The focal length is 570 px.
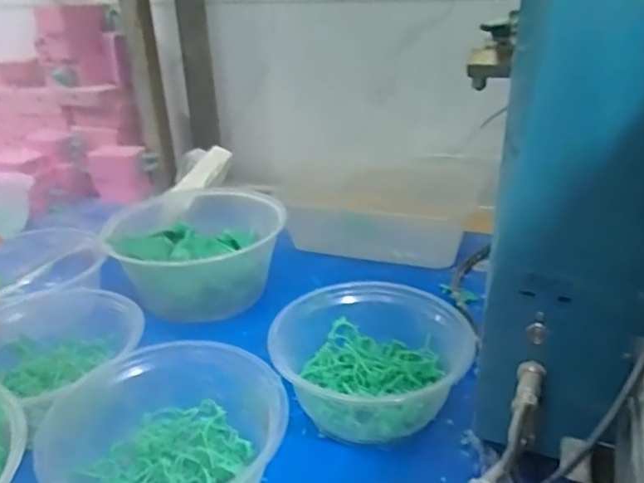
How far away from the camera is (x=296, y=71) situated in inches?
30.37

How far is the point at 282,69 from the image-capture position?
778mm

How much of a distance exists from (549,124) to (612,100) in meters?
0.027

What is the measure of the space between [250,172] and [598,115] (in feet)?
2.060

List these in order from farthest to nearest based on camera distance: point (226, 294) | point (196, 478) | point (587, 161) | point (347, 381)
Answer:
point (226, 294) → point (347, 381) → point (196, 478) → point (587, 161)

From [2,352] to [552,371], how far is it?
38.3cm

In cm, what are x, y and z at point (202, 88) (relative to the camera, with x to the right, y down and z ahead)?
(-16.6, -21.4, 79.5)

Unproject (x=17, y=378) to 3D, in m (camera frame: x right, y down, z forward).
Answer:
(-0.220, 0.098, 0.409)

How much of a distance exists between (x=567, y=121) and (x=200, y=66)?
2.021ft

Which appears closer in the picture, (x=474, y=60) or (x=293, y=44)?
(x=474, y=60)

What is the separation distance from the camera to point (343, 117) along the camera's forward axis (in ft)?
2.533

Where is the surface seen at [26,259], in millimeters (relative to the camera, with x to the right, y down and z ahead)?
(-325, 20, 625)

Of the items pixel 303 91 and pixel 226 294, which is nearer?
pixel 226 294

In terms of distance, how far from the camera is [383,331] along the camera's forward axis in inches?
17.66

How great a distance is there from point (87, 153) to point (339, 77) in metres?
0.363

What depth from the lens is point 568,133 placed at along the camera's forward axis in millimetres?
262

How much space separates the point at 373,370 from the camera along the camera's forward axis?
400mm

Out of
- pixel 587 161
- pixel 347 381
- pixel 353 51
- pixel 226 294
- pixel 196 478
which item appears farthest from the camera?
pixel 353 51

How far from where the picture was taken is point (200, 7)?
2.443ft

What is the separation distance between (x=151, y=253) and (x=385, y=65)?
0.395 m

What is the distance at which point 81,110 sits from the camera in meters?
0.806

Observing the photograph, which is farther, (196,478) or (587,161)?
(196,478)

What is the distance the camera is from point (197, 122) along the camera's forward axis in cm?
81.1
